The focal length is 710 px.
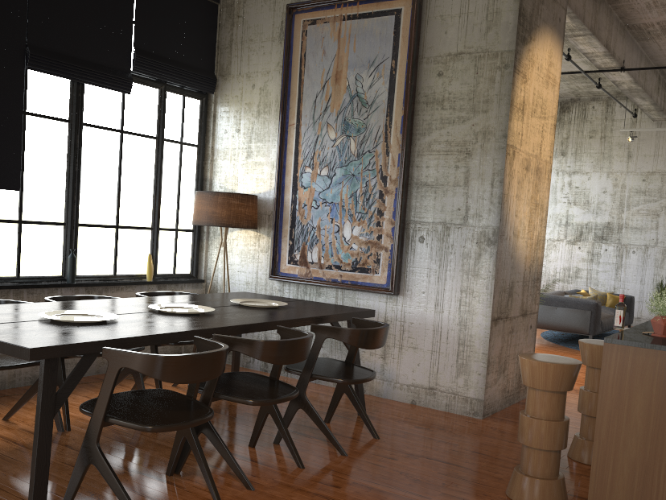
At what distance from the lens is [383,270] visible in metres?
7.45

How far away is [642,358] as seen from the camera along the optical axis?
372 cm

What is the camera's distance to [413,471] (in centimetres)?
522

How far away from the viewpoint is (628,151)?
16.8 meters

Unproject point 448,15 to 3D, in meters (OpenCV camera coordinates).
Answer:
(1.13, -2.30, 7.18)

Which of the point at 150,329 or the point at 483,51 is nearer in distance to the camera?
the point at 150,329

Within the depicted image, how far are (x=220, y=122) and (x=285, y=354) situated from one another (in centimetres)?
480

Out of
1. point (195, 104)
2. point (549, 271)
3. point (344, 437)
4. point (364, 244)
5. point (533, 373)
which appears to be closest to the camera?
point (533, 373)

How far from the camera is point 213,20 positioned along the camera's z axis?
871 cm

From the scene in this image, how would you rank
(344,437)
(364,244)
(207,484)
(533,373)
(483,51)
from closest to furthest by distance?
(207,484)
(533,373)
(344,437)
(483,51)
(364,244)

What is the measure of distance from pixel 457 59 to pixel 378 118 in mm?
972

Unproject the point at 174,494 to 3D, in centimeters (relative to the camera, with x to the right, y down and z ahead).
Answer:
(-99, 154, 439)

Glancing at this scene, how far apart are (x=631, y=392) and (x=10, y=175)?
5.55 m

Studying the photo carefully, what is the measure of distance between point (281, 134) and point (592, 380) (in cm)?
426

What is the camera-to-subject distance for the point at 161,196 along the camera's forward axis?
8285 millimetres

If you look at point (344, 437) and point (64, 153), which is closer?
point (344, 437)

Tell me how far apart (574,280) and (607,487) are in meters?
14.3

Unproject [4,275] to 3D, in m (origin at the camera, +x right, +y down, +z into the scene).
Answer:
(-3.13, 0.24, 6.66)

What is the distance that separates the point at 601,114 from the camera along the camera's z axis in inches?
676

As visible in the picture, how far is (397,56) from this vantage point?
7.40 m

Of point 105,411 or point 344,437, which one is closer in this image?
point 105,411

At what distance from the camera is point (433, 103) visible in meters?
7.25

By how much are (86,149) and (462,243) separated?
13.0 feet
